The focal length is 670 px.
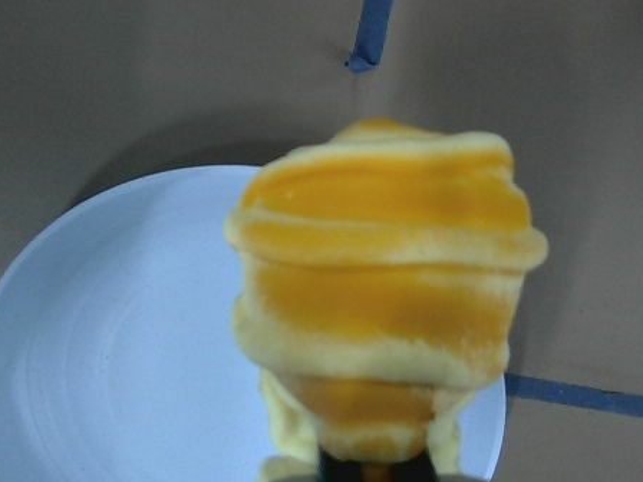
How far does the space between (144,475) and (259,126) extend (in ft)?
0.52

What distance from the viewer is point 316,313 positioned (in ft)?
0.42

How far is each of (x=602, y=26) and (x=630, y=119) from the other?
36 millimetres

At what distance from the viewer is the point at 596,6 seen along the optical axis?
0.23 m

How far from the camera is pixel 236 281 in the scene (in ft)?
0.85

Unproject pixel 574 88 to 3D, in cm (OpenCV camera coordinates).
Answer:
(9.1, -5.5, 23.8)

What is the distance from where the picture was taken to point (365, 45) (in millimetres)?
233

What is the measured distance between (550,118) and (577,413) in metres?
0.13

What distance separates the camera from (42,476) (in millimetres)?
275

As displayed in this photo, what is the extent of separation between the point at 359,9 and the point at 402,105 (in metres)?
0.04

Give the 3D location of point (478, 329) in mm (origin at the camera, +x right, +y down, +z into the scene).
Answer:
(31, 17, 133)

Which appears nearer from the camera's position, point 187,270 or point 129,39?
point 129,39

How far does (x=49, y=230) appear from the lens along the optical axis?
228mm

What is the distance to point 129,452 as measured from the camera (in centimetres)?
28.5

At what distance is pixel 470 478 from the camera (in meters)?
0.13

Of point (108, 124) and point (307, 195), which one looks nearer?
point (307, 195)

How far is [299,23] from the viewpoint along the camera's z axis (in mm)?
230

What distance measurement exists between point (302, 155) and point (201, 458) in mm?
195

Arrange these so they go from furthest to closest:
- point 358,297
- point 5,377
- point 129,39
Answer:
point 5,377 > point 129,39 > point 358,297

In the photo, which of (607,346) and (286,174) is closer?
(286,174)

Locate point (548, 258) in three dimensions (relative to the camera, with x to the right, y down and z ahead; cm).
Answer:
(8.8, 0.7, 26.1)

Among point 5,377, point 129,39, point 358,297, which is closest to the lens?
point 358,297

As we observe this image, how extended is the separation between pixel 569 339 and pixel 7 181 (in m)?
0.23
